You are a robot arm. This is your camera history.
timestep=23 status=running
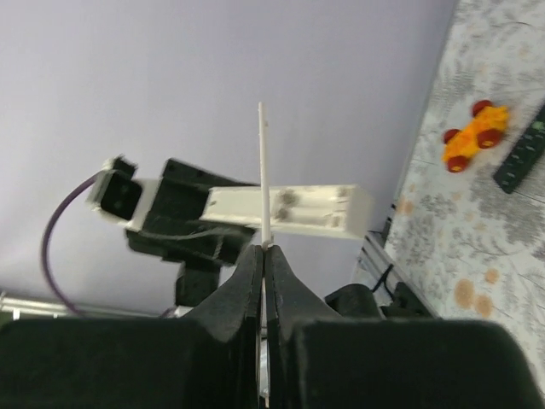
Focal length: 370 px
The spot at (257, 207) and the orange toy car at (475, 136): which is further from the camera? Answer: the orange toy car at (475, 136)
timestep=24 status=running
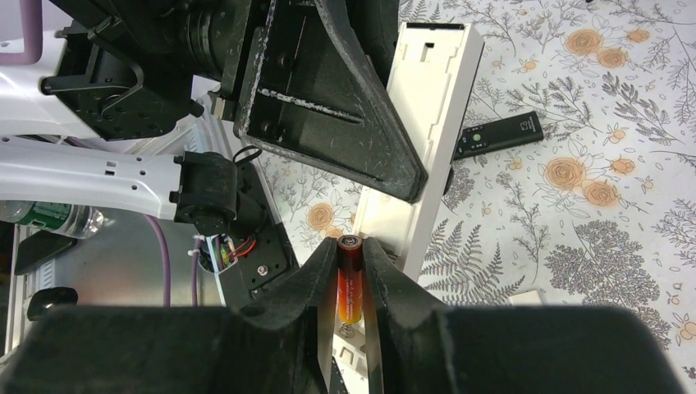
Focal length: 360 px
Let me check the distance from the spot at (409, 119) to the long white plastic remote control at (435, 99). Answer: 0.013 m
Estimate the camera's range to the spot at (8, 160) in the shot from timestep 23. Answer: 0.750 m
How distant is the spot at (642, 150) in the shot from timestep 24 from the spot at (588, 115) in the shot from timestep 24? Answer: 0.066 m
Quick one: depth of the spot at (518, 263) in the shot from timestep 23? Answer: 0.415 m
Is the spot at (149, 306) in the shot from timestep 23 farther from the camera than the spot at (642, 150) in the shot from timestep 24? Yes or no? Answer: yes
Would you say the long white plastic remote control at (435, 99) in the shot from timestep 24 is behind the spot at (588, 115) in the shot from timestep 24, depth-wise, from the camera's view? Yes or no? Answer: no
